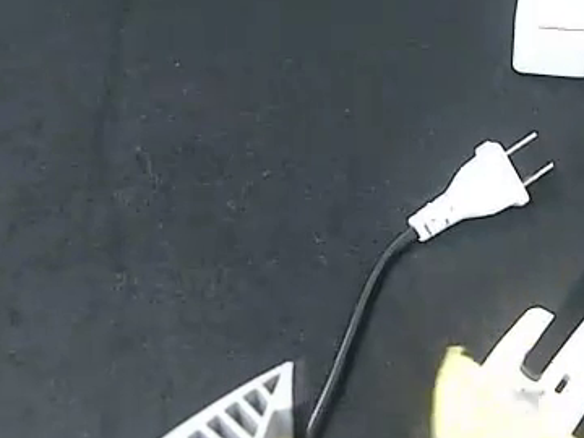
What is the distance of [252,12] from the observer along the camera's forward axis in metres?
0.282

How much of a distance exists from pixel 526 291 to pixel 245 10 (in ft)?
0.484

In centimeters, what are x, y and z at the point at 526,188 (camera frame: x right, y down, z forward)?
(7.6, -1.0, 23.6)

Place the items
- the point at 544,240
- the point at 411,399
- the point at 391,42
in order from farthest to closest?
the point at 391,42 → the point at 544,240 → the point at 411,399

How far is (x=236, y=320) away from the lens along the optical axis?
0.223 m

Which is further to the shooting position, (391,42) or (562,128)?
(391,42)

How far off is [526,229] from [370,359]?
0.066 m

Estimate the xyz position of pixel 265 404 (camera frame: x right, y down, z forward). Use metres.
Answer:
(-0.004, 0.028, 0.112)

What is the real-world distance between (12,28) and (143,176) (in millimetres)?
86

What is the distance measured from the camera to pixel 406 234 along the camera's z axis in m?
0.232

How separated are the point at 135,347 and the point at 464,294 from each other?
10.0 centimetres

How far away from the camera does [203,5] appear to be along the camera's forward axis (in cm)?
28.5

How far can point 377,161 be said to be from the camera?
246 millimetres

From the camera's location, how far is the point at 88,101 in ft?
0.878

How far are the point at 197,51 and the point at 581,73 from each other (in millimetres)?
138

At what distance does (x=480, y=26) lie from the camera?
0.888ft

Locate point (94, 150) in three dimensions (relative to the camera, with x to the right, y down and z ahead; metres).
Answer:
(-0.067, -0.023, 0.258)

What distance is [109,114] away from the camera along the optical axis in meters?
0.264

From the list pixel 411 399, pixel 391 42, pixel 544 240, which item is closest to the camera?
pixel 411 399

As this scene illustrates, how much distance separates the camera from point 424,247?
0.753ft

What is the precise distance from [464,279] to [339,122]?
0.233ft

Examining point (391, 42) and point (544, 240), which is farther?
point (391, 42)
